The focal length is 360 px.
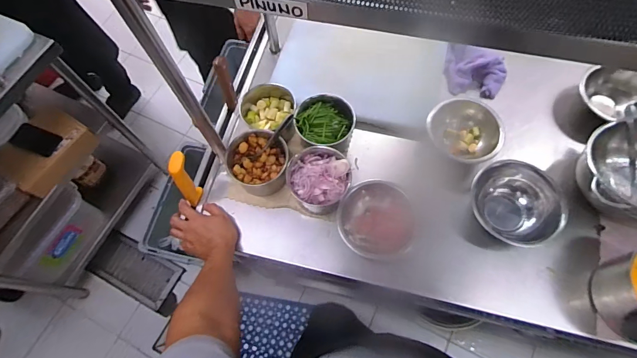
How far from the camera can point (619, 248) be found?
2.214 feet

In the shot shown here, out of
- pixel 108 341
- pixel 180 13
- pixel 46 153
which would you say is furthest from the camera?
pixel 108 341

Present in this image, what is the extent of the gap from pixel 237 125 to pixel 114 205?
1.013 m

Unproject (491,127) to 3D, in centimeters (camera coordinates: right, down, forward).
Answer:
(37.6, -11.2, 77.7)

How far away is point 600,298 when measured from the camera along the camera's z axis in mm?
663

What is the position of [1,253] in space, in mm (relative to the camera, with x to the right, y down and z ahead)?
(-1030, 241, 1160)

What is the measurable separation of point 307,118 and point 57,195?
1042mm

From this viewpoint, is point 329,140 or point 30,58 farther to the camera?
point 30,58

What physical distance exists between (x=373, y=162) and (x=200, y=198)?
1.291ft

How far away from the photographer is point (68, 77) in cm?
111.7

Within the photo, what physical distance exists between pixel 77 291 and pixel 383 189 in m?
1.529

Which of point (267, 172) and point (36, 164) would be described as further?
point (36, 164)

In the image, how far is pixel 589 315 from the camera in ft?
2.204

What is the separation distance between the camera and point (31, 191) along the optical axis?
1.161 metres

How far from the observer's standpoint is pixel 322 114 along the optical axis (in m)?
0.765

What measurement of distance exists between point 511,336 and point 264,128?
1.307m

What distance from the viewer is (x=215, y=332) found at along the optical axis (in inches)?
17.09

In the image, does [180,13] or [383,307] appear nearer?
[180,13]

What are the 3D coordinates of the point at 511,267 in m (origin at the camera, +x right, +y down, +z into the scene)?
(0.425, 0.196, 0.787)

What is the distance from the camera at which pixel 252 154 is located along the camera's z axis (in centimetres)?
75.1

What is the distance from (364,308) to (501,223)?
92.4 cm

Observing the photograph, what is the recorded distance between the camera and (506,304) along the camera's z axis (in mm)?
775

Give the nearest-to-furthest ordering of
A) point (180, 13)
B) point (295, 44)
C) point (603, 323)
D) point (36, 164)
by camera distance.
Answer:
1. point (603, 323)
2. point (295, 44)
3. point (36, 164)
4. point (180, 13)
